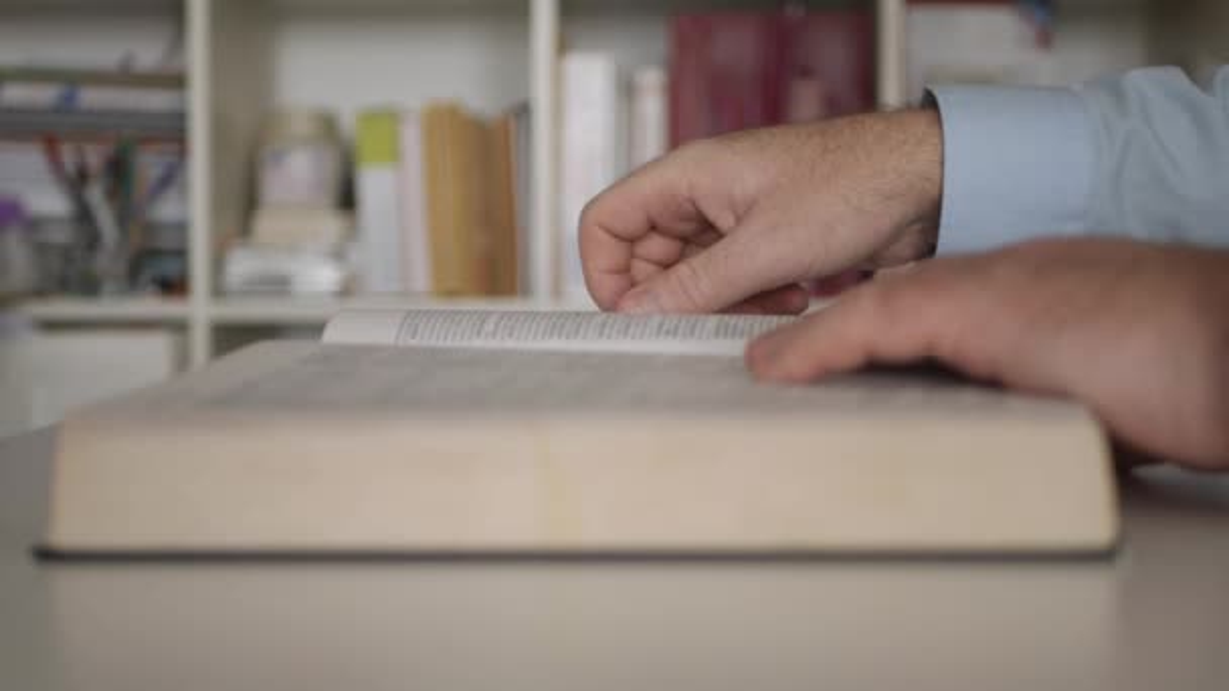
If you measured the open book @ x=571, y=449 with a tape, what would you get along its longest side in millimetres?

251 millimeters

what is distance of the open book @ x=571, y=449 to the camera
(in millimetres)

413 millimeters

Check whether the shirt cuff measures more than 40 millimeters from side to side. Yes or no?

yes

